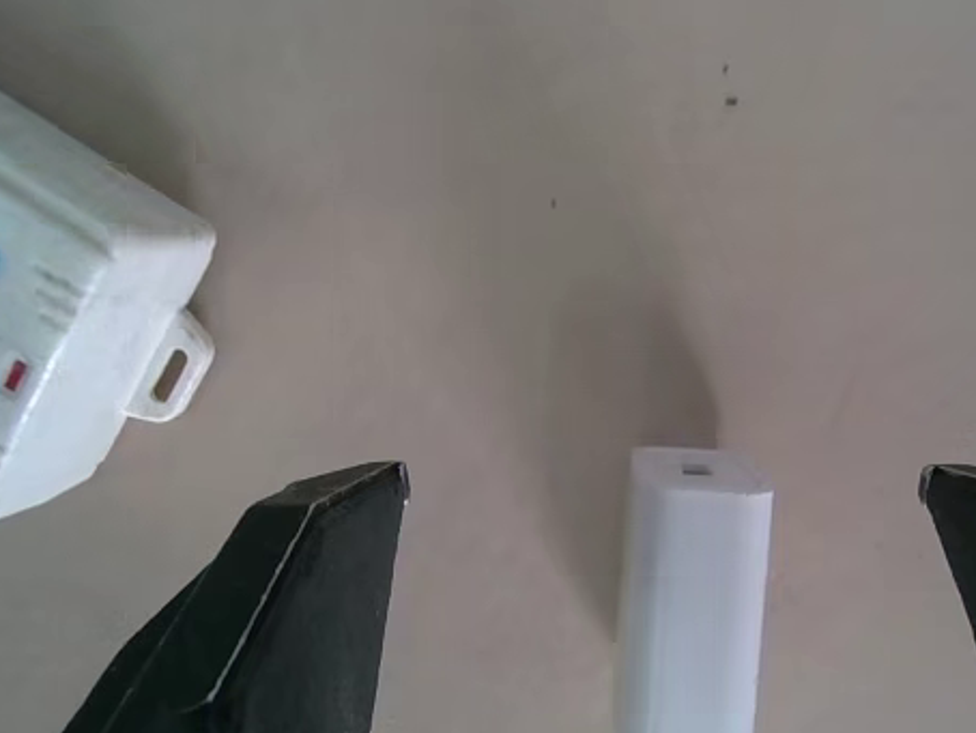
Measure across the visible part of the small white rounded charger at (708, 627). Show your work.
Actual span ≈ 2.4 cm
Opposite edges: (617, 621), (761, 632)
Span in the image = √((761 − 617)² + (632 − 621)²) = 144 px
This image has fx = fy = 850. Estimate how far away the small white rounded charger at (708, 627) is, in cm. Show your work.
Distance = focal length × actual span / span in the image = 850 × 2.4 / 144 = 14.2 cm
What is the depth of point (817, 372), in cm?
15.5
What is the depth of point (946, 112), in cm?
14.7
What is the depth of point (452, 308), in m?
0.152
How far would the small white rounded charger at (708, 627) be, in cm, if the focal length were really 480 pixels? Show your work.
Distance = focal length × actual span / span in the image = 480 × 2.4 / 144 = 8.0 cm
